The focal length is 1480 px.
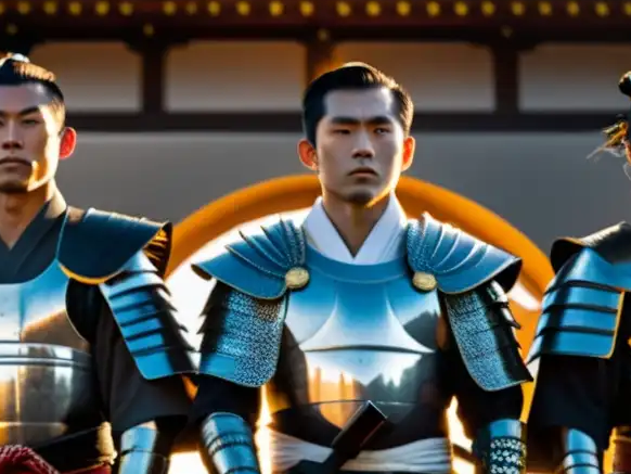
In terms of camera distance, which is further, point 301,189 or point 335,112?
point 301,189

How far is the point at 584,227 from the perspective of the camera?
317 inches

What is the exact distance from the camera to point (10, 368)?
340 centimetres

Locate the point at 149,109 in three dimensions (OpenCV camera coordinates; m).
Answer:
(-0.91, -0.70, 8.16)

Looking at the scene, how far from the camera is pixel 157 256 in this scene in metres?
3.66

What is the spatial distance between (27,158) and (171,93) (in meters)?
4.72

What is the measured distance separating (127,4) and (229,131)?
0.93m

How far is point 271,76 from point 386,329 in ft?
16.1

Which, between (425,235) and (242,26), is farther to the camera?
(242,26)

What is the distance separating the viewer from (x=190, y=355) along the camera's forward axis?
3473 mm

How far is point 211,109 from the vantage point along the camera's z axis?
8164mm

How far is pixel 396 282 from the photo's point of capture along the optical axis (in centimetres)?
348

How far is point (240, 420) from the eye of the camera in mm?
3356

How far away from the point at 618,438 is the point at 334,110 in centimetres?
105

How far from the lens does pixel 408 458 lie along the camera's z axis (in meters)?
3.35

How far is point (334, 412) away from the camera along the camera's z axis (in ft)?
11.0

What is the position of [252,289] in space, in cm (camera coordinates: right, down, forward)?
(-15, 12, 346)

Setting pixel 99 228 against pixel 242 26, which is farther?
pixel 242 26

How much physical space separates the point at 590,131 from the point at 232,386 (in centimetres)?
509

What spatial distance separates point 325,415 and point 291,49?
16.5 ft

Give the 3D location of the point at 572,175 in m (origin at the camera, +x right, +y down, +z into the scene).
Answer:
(1.41, -0.34, 8.06)
